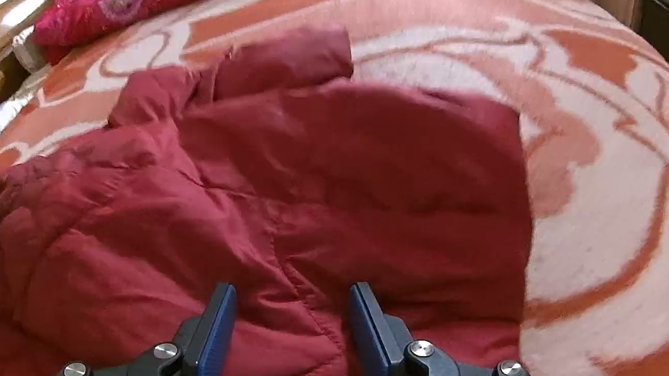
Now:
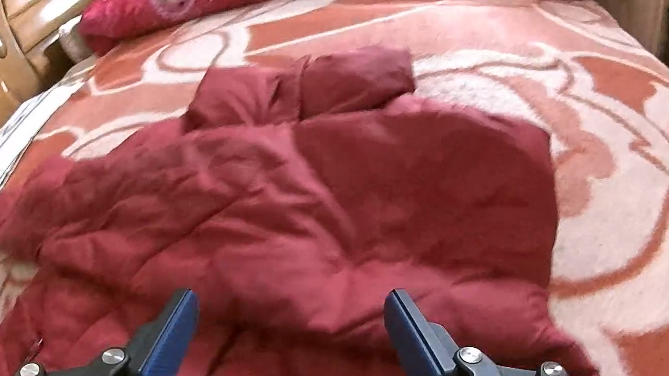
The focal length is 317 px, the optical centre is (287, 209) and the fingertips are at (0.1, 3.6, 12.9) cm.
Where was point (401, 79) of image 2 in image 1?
[334, 62]
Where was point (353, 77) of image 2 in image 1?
[274, 64]
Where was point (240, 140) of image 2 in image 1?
[140, 143]
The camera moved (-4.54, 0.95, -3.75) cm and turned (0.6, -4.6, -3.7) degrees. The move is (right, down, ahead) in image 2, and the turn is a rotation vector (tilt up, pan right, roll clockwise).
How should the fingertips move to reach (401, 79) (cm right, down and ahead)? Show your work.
Match in image 1: (334, 62)
Lens distortion: too large to triangulate
Depth by eye ~ 27.7 cm
Right of the camera ~ 11.2 cm
Down from the camera ~ -12.8 cm
From the fingertips = (right, down, depth) - fingertips = (11.2, -12.8, 27.7) - (0.1, 3.6, 12.9) = (11.1, -16.4, 14.8) cm
Would closing now pinch that exact spot? no
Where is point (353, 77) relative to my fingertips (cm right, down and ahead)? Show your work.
Match in image 1: (274, 64)
Lens distortion: too large to triangulate
Depth by eye ~ 27.4 cm
Right of the camera ~ 6.2 cm
Down from the camera ~ -12.4 cm
From the fingertips = (right, down, depth) - fingertips = (6.2, -12.4, 27.4) - (0.1, 3.6, 12.9) = (6.1, -16.0, 14.5) cm
Would closing now pinch that exact spot? no
